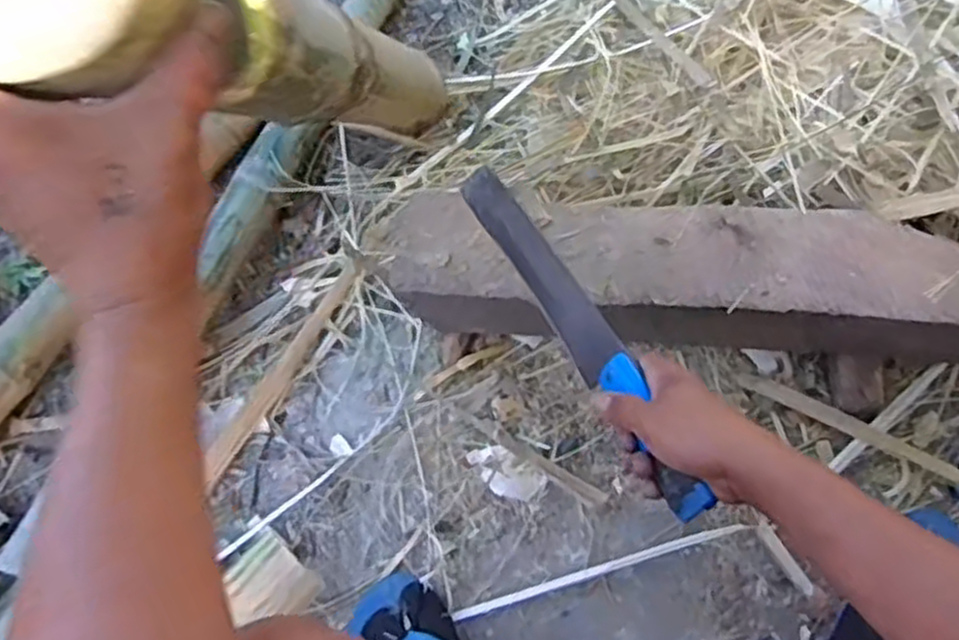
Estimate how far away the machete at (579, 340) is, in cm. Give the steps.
Edges: (476, 171), (705, 511)
Physical span ≈ 32.2 cm
Span in pixels = √((705 − 476)² + (511 − 171)²) = 410 px
Focal length ≈ 770 px
Depth = focal length × physical span ÷ span in pixels = 770 × 32.2 ÷ 410 = 60.5 cm
